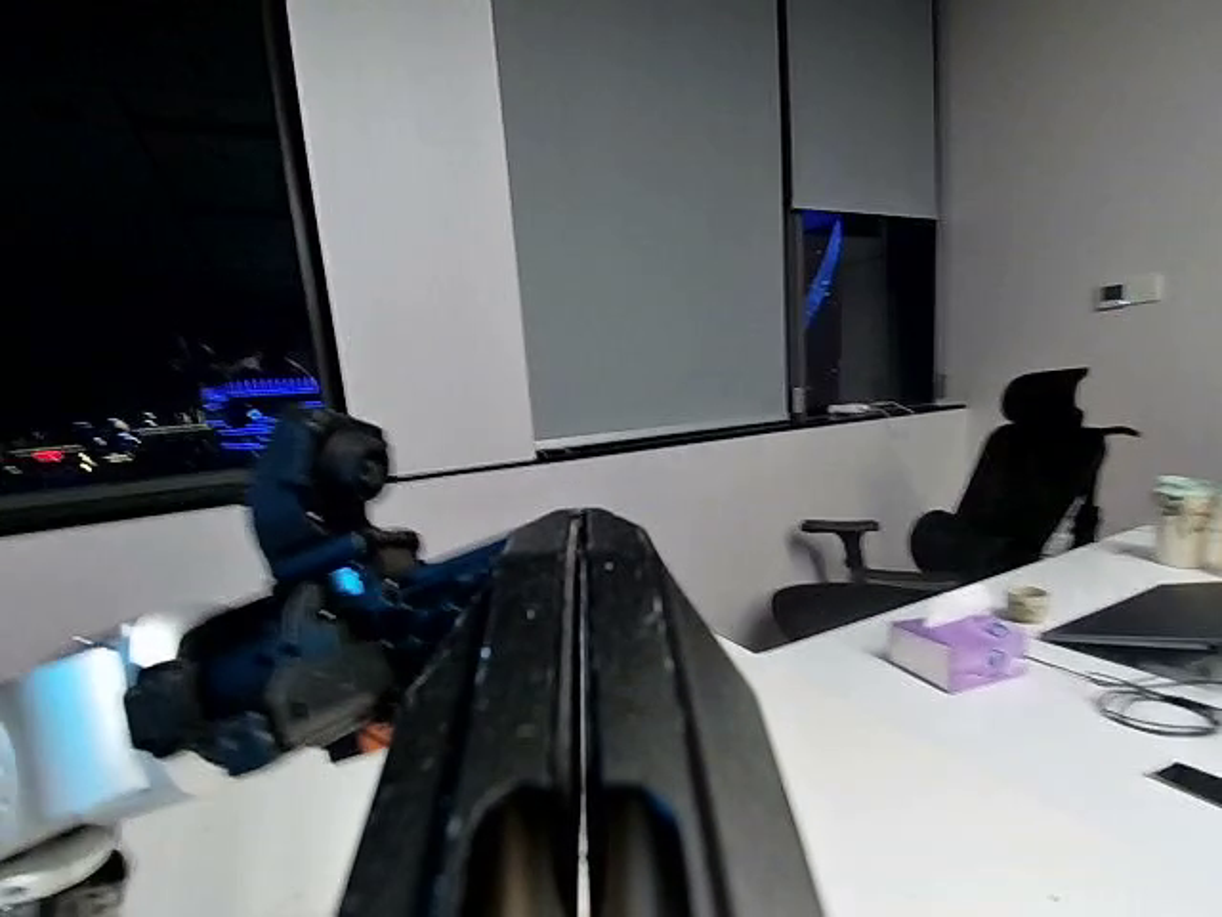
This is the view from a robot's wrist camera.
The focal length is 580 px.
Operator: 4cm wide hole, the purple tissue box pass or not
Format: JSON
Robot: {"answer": false}
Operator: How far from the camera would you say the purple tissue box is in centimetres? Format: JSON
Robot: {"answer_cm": 66.3}
